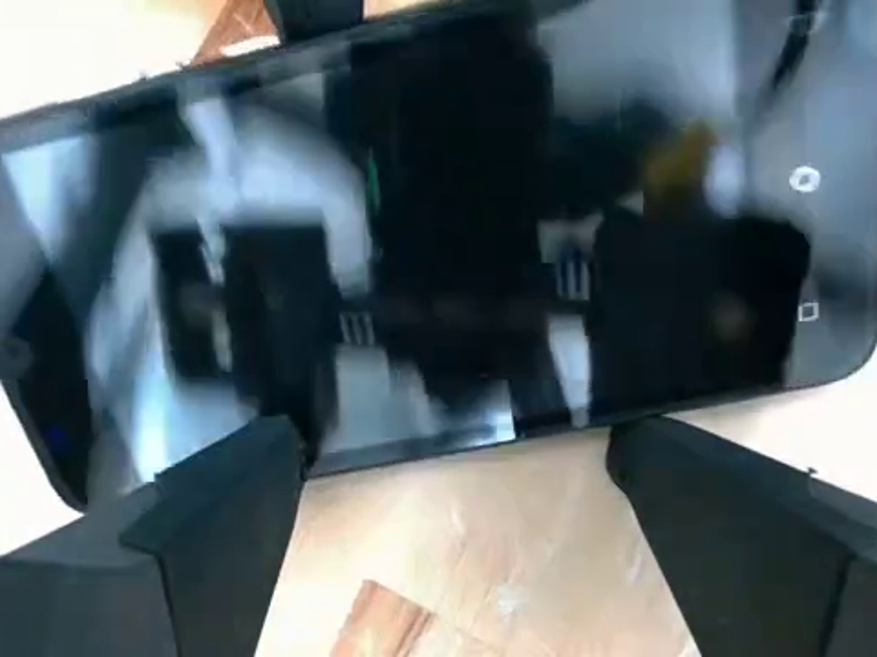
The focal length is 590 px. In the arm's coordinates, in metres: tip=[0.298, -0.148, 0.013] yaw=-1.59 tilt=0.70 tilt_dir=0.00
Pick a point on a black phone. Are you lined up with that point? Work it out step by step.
Black phone: pixel (410, 256)
Spot straight below the gripper: (469, 437)
Gap right in the image ≈ -0.010 m
Gap up in the image ≈ 0.023 m
Image right, in the arm's axes = (cos(yaw), sin(yaw)) = (cos(-1.59), sin(-1.59)) = (-0.019, -1.000)
Image up, in the arm's axes = (-sin(yaw), cos(yaw)) = (1.000, -0.019)
Move = gap right × image right + gap up × image up = -0.010 × (-0.019, -1.000) + 0.023 × (1.000, -0.019) = (0.023, 0.010) m
Target = tip + move = (0.298, -0.148) + (0.023, 0.010) = (0.321, -0.138) m
Distance to move = √(0.023² + 0.010²) = 0.025 m
Lined up (within 0.02 m)? 0.025 ≥ 0.02, so no
